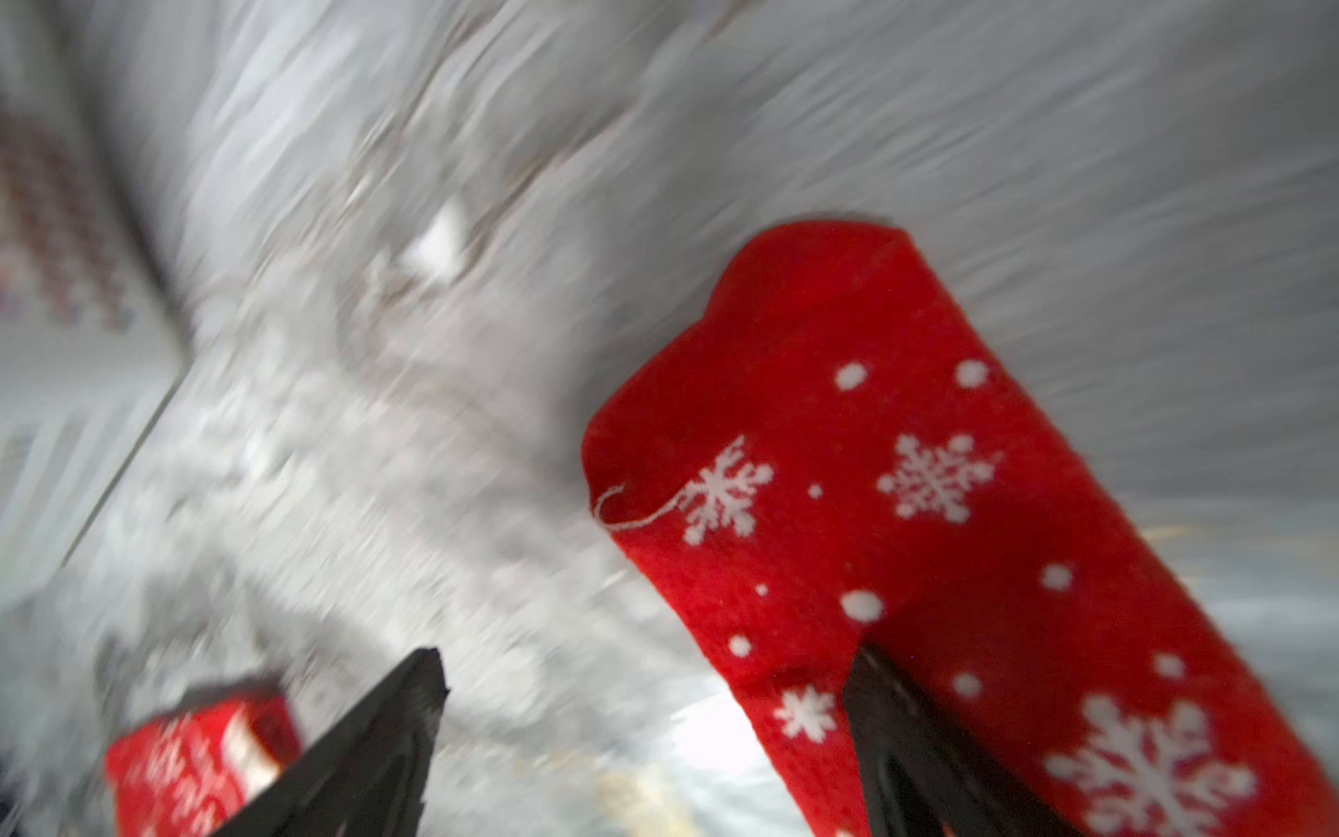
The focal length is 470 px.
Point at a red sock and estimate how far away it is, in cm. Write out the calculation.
Location: (839, 489)
Edges: (769, 754), (1103, 492)
Span in the image = sqrt((1103 - 769)**2 + (754 - 492)**2) = 424 px
Actual span ~ 7.4 cm
Depth = focal length * actual span / span in the image = 470 * 7.4 / 424 = 8.2 cm
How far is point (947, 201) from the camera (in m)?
0.074
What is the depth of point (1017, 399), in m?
0.073
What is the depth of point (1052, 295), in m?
0.071
